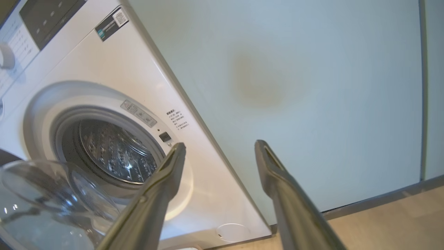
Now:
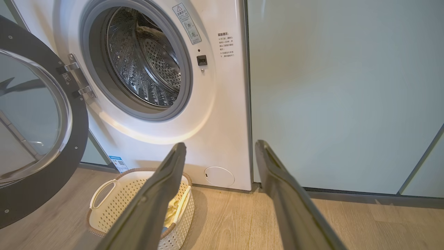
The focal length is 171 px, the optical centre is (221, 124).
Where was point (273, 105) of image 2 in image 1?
[247, 150]
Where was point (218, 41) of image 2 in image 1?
[169, 118]
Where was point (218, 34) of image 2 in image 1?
[167, 113]
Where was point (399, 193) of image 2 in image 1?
[422, 179]
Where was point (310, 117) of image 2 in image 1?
[288, 148]
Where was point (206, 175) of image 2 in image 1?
[219, 235]
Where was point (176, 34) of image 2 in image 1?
[133, 124]
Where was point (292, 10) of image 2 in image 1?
[219, 70]
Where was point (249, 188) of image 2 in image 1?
[268, 232]
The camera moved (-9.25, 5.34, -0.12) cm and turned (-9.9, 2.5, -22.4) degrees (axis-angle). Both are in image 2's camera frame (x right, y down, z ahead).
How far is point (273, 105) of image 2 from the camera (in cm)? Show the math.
Match in image 1: (247, 150)
Lens distortion: small
Corrected for the turn = (247, 150) rotated by (9.9, -2.5, 22.4) degrees = (233, 127)
Disparity in x = 233 - 273 = -40 px
Pixels from centre = 233 - 221 = 12 px
Depth = (focal length * move right - pixels from centre * move ahead) / disparity = (171 * (-9.25) - 12 * (-0.12)) / (-40) = (-1581.75 - (-1.44)) / (-40) = -1580.31 / (-40) = 39.5 cm
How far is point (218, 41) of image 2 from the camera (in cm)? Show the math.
Match in image 1: (169, 118)
Lens distortion: small
Corrected for the turn = (169, 118) rotated by (9.9, -2.5, 22.4) degrees = (172, 66)
Disparity in x = 172 - 218 = -46 px
Pixels from centre = 172 - 221 = -49 px
Depth = (focal length * move right - pixels from centre * move ahead) / disparity = (171 * (-9.25) - (-49) * (-0.12)) / (-46) = (-1581.75 - 5.88) / (-46) = -1587.63 / (-46) = 34.5 cm
